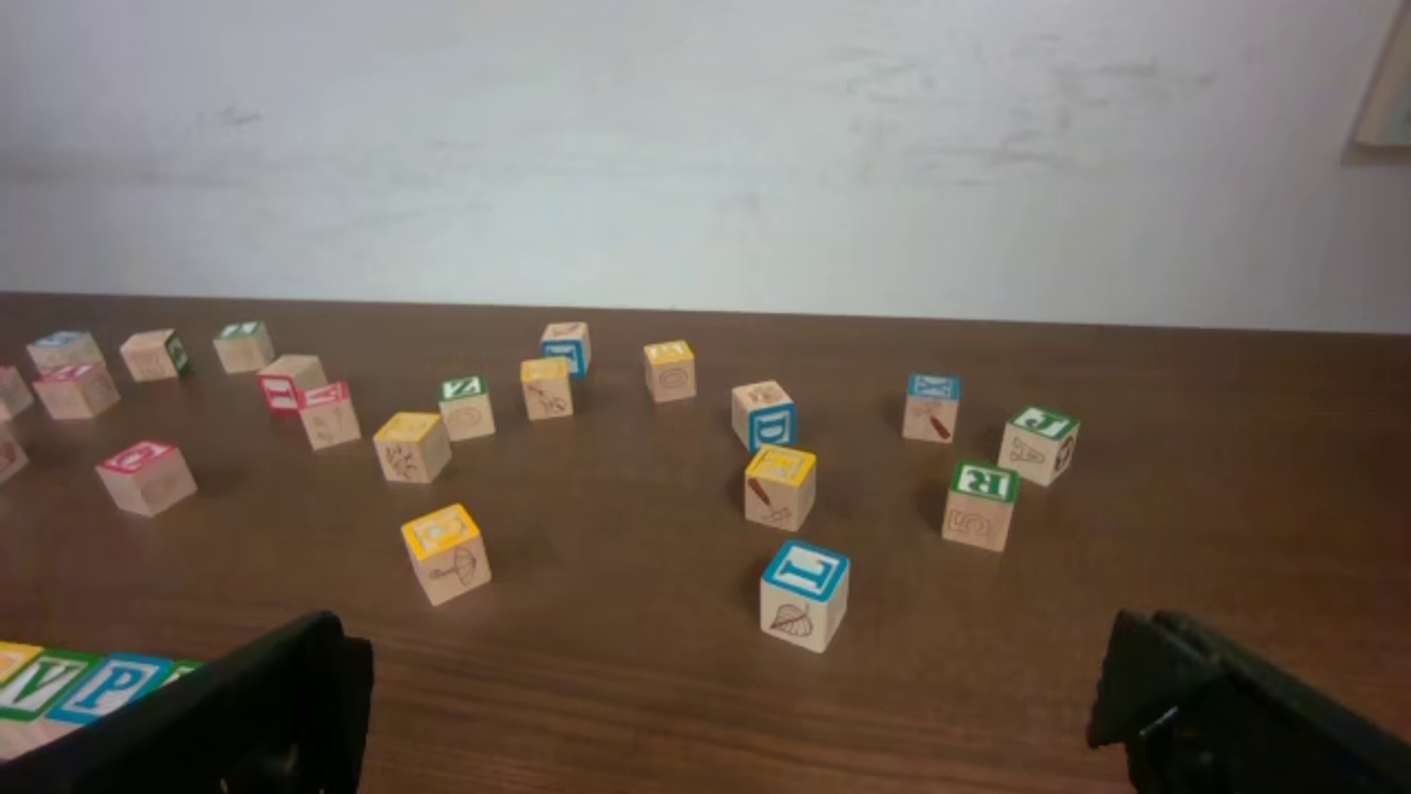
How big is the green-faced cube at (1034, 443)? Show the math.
True span ≈ 4.2 cm
Edge pixels: (1003, 433), (1072, 456)
Apparent span = √((1072 − 1003)² + (456 − 433)²) = 73 px
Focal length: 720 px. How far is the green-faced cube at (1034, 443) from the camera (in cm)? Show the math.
Distance from the camera = focal length × true span ÷ apparent span = 720 × 4.2 ÷ 73 = 41.4 cm
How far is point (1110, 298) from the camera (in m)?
0.591
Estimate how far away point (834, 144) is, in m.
0.567
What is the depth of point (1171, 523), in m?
0.382
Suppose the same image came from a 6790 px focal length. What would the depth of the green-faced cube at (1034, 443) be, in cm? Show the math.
Distance from the camera = focal length × true span ÷ apparent span = 6790 × 4.2 ÷ 73 = 390.7 cm
